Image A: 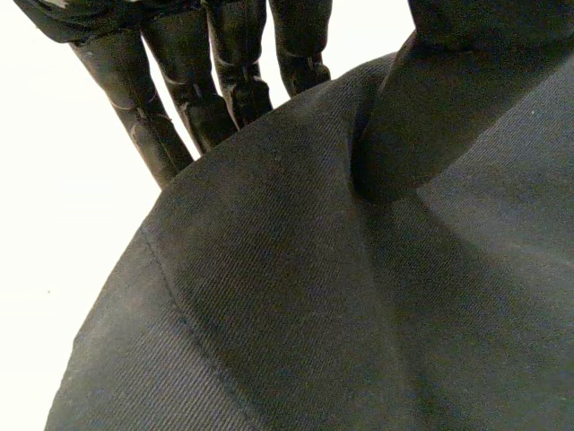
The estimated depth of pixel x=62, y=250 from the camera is 59 cm.
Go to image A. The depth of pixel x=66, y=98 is 59 cm.
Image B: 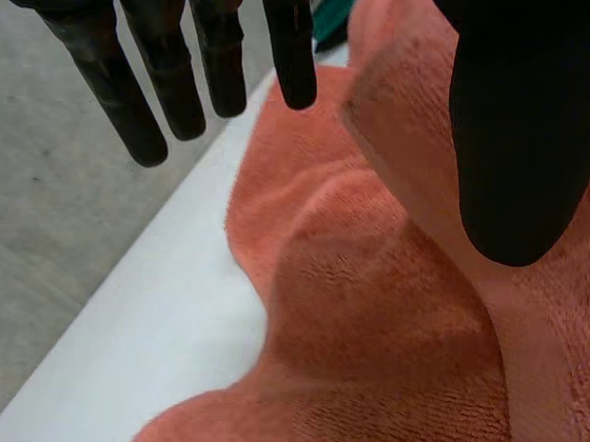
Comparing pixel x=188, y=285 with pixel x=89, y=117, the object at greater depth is pixel x=89, y=117.
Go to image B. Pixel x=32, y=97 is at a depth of 55 cm.
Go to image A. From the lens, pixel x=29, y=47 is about 56 cm away.
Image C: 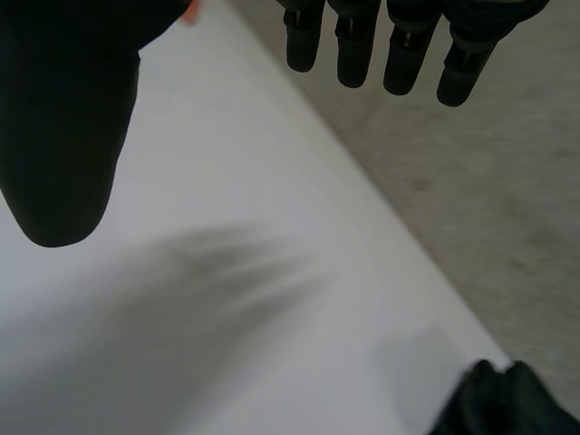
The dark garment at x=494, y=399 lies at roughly 31 cm from the camera.
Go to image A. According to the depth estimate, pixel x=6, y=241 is 55 cm from the camera.
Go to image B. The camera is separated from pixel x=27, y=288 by 51 cm.
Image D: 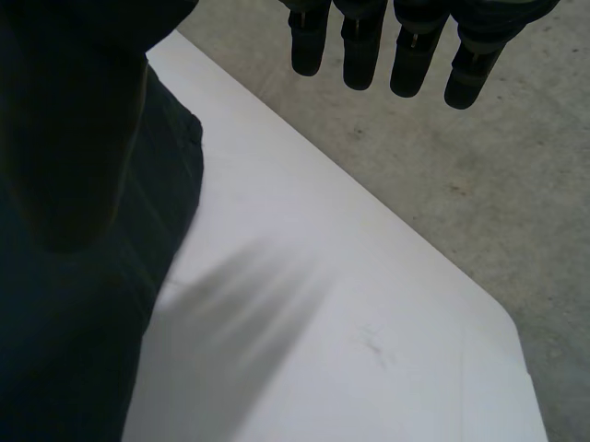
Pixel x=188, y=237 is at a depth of 33 cm.
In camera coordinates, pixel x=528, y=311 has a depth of 66 cm.
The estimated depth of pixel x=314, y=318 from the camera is 34 cm.
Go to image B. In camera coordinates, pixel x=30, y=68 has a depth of 56 cm.
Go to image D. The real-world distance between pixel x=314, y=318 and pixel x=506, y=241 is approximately 47 cm.
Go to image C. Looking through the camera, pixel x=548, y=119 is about 54 cm away.
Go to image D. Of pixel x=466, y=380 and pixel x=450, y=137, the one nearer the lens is pixel x=466, y=380.
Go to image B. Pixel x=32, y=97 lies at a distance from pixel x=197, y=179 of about 24 cm.
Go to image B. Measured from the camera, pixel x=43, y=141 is 55 cm away.
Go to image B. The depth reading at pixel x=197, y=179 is 63 cm.
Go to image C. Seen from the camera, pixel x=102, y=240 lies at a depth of 21 cm.
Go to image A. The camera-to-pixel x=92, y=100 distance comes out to 62 cm.
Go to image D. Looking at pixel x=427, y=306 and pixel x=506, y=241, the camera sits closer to pixel x=427, y=306.
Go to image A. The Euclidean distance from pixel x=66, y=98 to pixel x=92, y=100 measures 4 cm.
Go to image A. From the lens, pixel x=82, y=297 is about 60 cm away.
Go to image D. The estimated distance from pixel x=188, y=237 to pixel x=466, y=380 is 35 cm.
